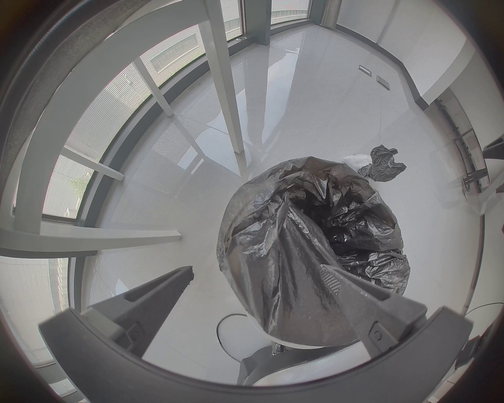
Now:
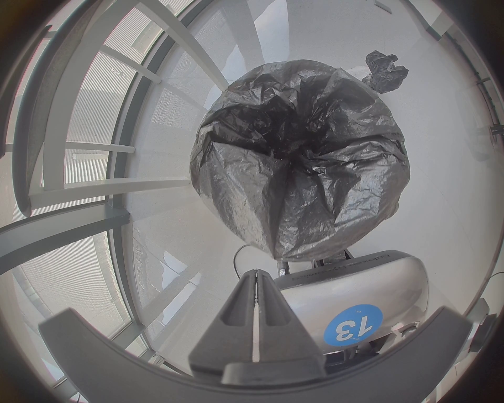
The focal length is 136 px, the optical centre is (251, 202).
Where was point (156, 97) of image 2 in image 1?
[162, 129]
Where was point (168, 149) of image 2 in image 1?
[161, 193]
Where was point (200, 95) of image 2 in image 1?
[210, 146]
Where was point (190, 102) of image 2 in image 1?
[199, 150]
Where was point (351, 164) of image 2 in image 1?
[368, 268]
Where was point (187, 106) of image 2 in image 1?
[195, 153]
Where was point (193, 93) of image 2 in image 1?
[204, 140]
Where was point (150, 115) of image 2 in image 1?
[150, 146]
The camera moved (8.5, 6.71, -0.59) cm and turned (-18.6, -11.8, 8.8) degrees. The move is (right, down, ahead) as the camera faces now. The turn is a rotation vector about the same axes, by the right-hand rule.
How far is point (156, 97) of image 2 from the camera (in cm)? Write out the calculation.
In image 1: (162, 129)
Lens distortion: too large to triangulate
Estimated depth ≈ 40.8 cm
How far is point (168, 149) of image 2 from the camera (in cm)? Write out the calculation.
In image 1: (161, 193)
Lens distortion: too large to triangulate
Estimated depth ≈ 43.2 cm
